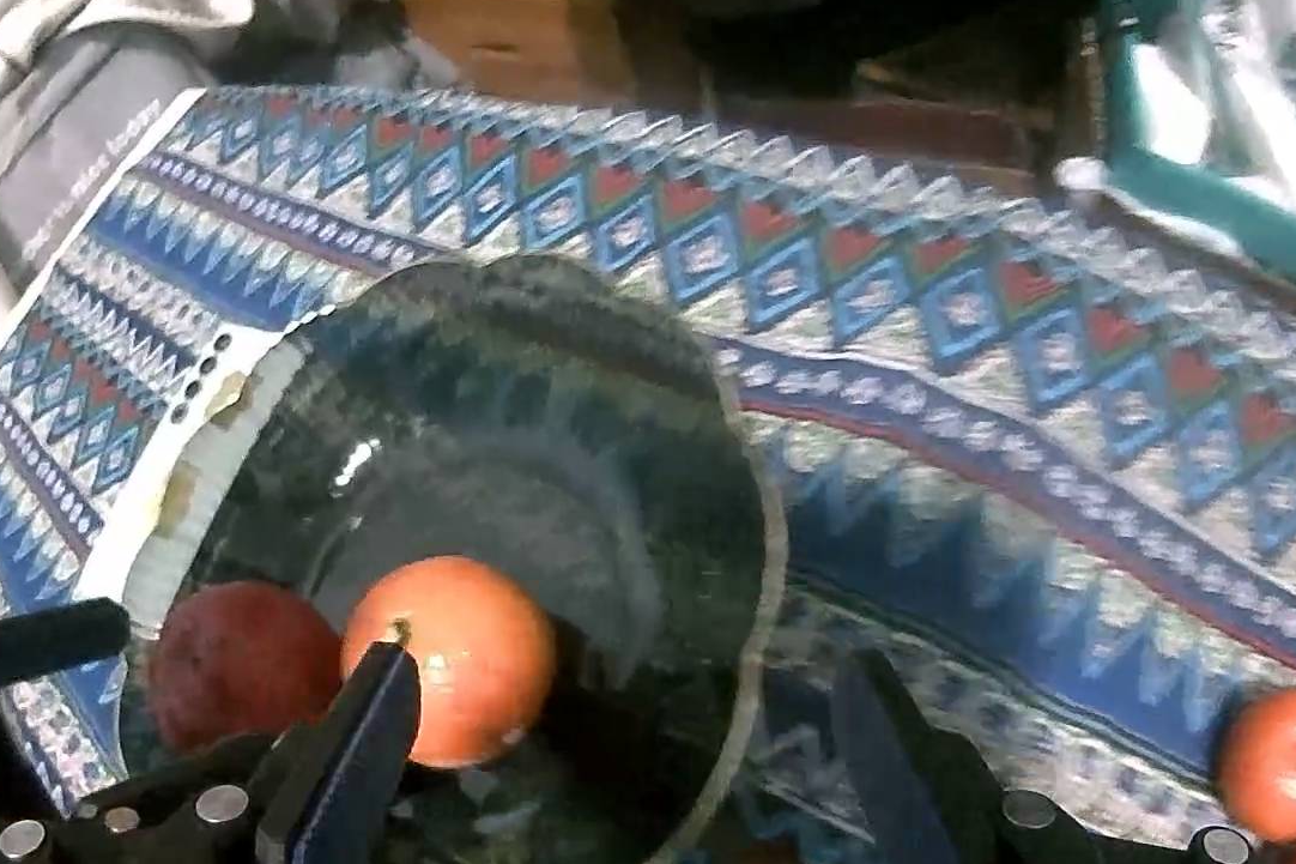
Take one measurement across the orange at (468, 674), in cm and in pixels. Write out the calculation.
Real size ≈ 5.9 cm
Edges: (387, 574), (520, 738)
Size in the image = √((520 − 387)² + (738 − 574)²) = 211 px
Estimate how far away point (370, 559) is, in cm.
27.0
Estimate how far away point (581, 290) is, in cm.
23.5
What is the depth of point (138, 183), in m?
0.397
